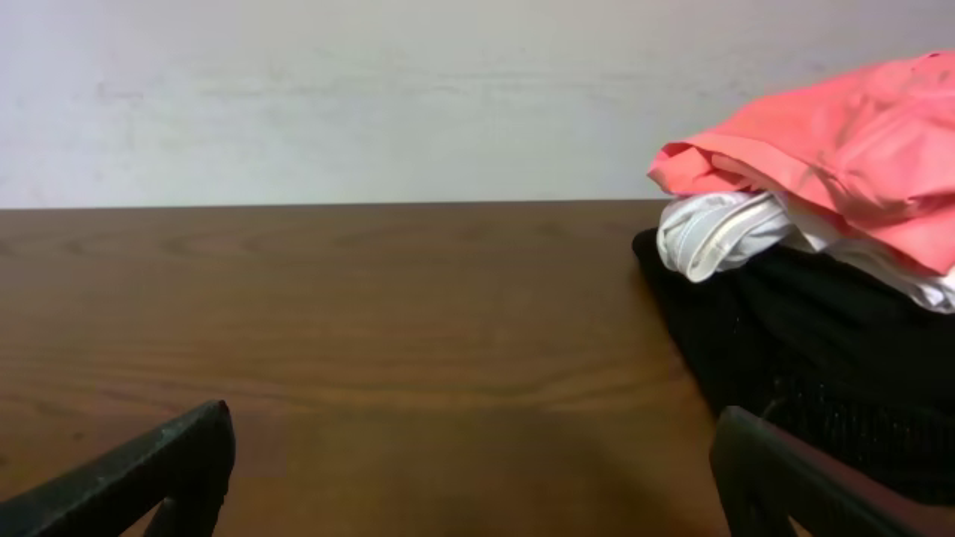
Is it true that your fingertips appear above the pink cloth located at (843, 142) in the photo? No.
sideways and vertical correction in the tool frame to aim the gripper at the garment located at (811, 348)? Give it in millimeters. Right: 189 mm and down: 83 mm.
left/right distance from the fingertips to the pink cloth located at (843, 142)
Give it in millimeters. Right: 182 mm.
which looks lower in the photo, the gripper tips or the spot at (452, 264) The gripper tips.
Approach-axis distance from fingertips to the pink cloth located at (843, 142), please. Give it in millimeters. Approximately 171 mm.
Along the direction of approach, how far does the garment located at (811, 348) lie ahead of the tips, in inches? Approximately 6.2 in.
